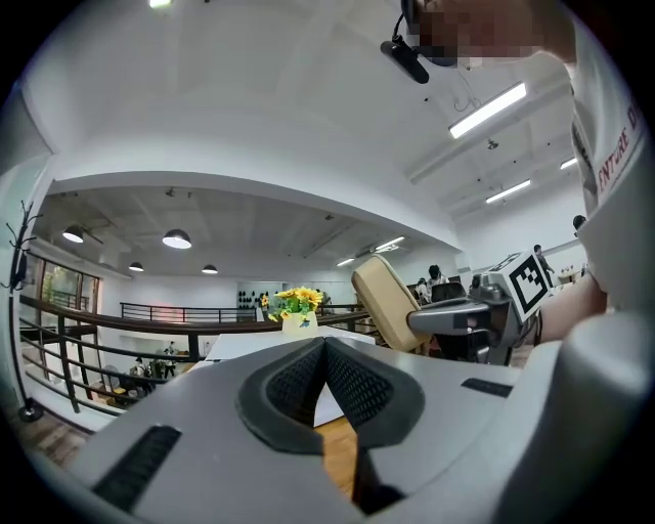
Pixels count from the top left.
- Give me the range from the camera to the spot at (287, 178).
A. 1.14 m
B. 0.74 m
- A
- what depth is the spot at (296, 139) at
A. 2.70 m
B. 1.89 m
C. 1.33 m
- C
- What's the depth to the spot at (345, 206)?
A. 0.66 m
B. 1.41 m
C. 0.30 m
- B
- What's the distance from my viewpoint to the spot at (288, 192)?
A. 1.17 m
B. 0.60 m
- A
